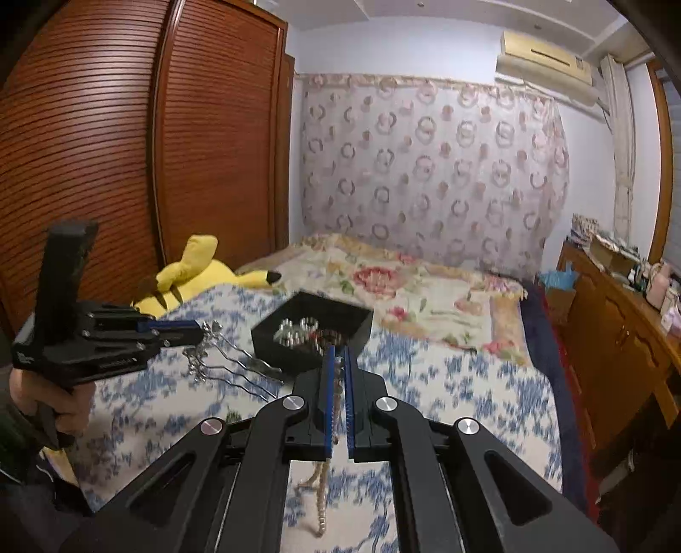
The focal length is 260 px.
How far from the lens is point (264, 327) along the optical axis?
0.358 m

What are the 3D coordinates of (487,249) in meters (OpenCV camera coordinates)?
(1.211, -0.310, 1.879)

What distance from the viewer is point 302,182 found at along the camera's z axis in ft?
7.581

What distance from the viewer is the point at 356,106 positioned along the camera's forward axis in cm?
182.7

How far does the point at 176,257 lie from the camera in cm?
90.1

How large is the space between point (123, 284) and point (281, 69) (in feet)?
4.341

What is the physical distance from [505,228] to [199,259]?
2.055 m

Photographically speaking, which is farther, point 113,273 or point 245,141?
point 245,141

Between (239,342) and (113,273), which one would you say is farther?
(113,273)

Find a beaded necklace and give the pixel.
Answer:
[321,501]

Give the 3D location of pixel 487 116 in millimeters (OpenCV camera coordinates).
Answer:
(1132, -1307, 1452)

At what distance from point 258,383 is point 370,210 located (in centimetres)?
204.6

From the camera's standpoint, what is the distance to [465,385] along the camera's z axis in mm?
319

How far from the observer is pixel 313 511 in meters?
0.175

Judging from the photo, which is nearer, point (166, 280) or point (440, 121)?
point (166, 280)

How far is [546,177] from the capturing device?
1406 millimetres

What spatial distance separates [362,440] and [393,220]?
7.204 feet

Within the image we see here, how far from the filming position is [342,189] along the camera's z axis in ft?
7.172
